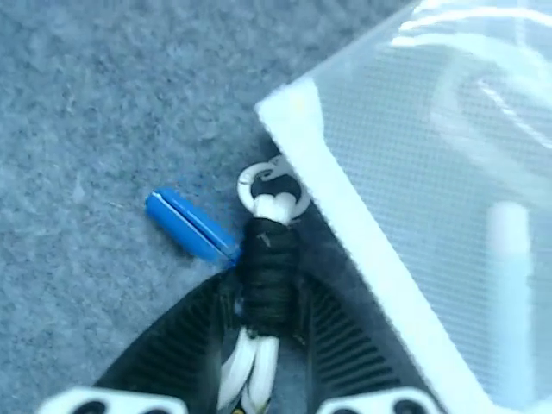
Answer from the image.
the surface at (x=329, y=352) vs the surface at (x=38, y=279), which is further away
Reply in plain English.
The surface at (x=38, y=279) is deeper.

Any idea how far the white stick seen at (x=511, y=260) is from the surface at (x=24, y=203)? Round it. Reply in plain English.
Around 7 inches.

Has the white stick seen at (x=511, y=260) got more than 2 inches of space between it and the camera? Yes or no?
Yes.

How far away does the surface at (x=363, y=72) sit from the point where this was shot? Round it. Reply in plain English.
Depth: 5 inches.

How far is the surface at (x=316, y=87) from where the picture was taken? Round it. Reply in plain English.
That's 5 inches.

